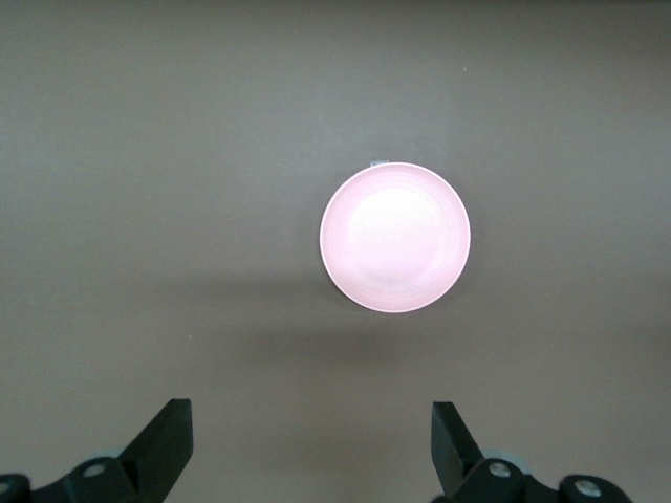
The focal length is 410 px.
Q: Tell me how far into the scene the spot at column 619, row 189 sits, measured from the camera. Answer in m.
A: 0.552 m
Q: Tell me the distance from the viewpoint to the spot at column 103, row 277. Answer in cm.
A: 55.3 cm
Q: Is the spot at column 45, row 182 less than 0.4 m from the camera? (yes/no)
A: no
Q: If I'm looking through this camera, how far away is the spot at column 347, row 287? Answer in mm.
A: 547 mm
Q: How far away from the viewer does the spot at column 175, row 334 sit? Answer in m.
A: 0.564 m
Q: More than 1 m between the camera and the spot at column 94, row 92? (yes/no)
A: no
